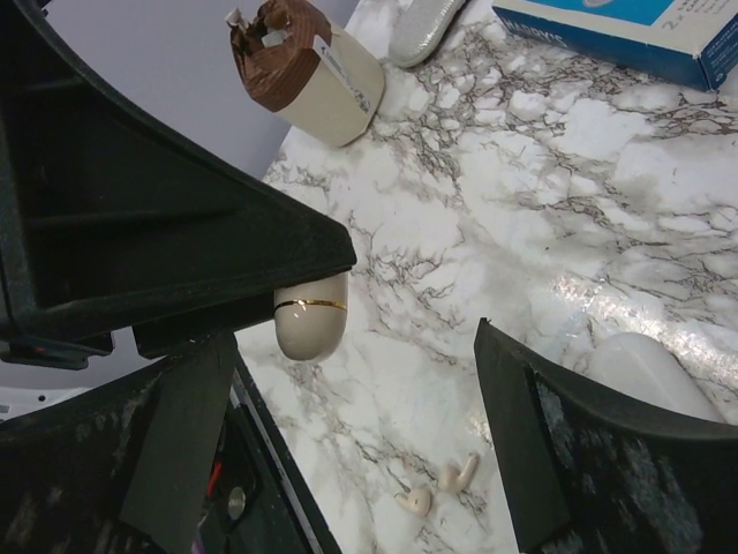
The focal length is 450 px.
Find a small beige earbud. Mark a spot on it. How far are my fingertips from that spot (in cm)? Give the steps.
Where the fingertips would meet: pixel (353, 339), depth ≈ 14.9 cm
Small beige earbud: pixel (452, 479), depth ≈ 29.1 cm
Forward = object depth - fingertip depth = 29.1 - 14.9 = 14.2 cm
Right of the fingertips ≈ 5.8 cm
Down from the fingertips ≈ 10.9 cm
Total distance = sqrt(forward^2 + right^2 + down^2) = sqrt(14.2^2 + 5.8^2 + 10.9^2) = 18.8 cm
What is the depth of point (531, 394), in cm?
10.0
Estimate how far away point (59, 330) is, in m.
0.098
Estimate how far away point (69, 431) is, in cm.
7.1
